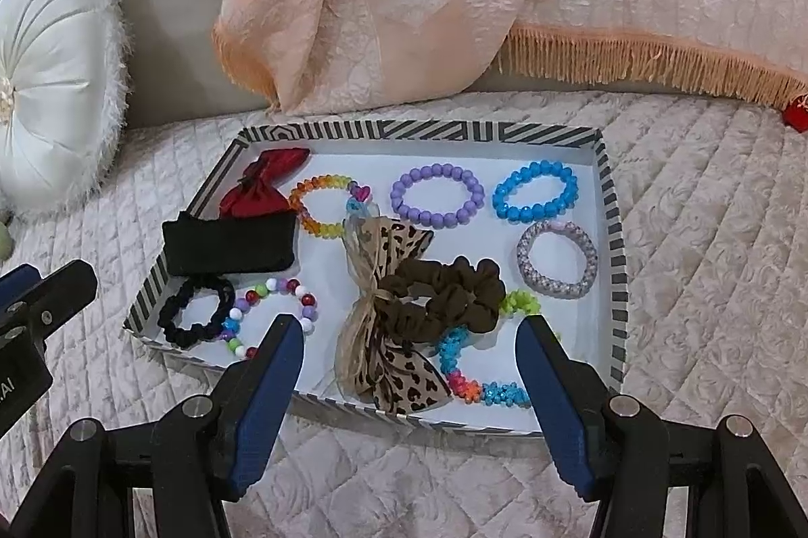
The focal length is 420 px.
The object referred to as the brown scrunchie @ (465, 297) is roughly 7.7 centimeters long.
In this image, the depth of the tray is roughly 37.1 centimeters.
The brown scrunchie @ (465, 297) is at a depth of 23.6 centimeters.
